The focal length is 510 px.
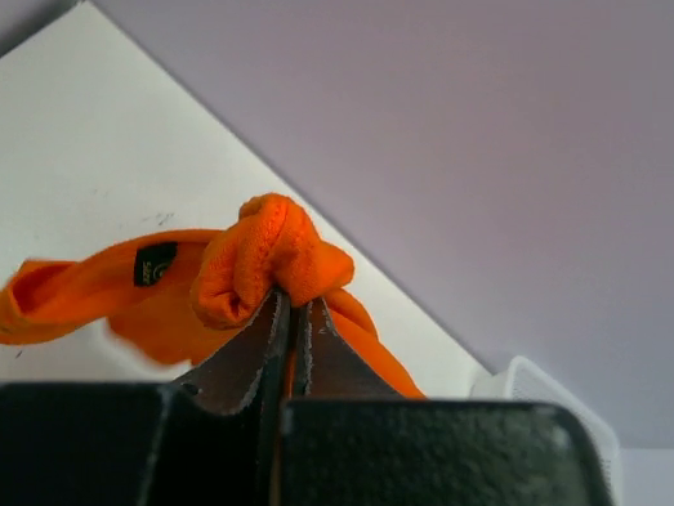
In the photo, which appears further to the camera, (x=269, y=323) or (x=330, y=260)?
(x=330, y=260)

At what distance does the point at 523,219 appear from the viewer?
63.5 cm

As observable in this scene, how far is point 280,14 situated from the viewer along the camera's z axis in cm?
54.3

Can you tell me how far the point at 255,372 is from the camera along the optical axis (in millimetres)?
85

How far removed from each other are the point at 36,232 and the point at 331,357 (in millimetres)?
530

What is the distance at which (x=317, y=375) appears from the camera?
84 mm

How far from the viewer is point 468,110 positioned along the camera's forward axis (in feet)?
1.79

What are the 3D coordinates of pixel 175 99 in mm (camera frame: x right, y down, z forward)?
(-218, -207, 667)

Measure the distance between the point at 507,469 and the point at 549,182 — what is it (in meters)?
0.60

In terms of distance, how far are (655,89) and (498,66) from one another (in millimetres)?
140

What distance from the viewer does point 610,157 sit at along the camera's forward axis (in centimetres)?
52.7

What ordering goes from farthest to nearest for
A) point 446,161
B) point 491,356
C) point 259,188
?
point 491,356 > point 259,188 > point 446,161

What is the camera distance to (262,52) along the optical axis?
0.59 m

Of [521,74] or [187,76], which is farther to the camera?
[187,76]

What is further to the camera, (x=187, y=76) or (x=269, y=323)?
(x=187, y=76)

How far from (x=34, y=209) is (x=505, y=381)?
707 mm

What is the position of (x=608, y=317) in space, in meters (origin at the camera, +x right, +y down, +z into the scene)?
(0.380, 0.090, 0.716)

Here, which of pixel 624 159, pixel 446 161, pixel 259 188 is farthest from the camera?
pixel 259 188

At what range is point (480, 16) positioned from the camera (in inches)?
18.31

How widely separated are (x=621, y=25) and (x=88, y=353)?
592 millimetres

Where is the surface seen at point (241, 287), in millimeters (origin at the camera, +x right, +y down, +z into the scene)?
(-25, 9, 134)

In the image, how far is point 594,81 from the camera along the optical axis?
18.59 inches

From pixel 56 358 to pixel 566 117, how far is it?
57.0 centimetres
